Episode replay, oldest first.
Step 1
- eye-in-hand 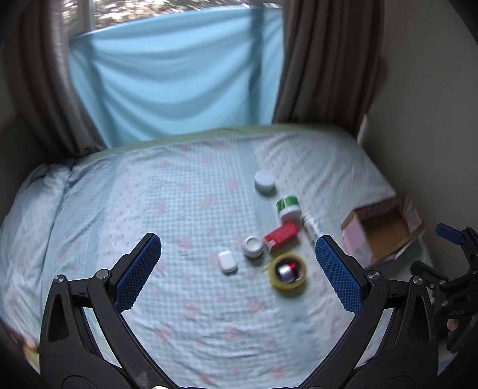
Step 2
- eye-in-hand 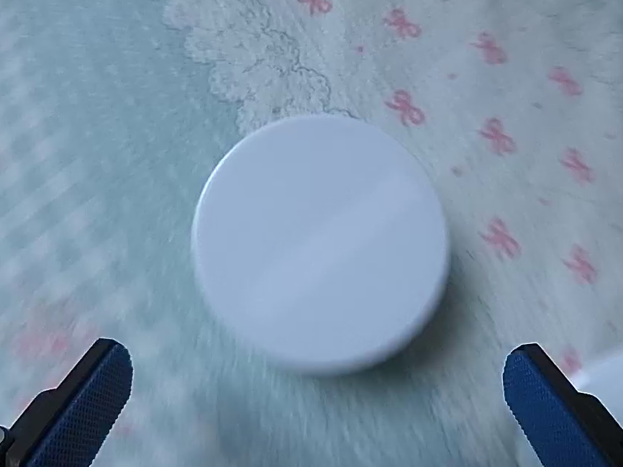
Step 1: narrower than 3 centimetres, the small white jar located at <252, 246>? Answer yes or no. no
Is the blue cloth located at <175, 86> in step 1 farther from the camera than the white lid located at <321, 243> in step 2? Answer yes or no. yes
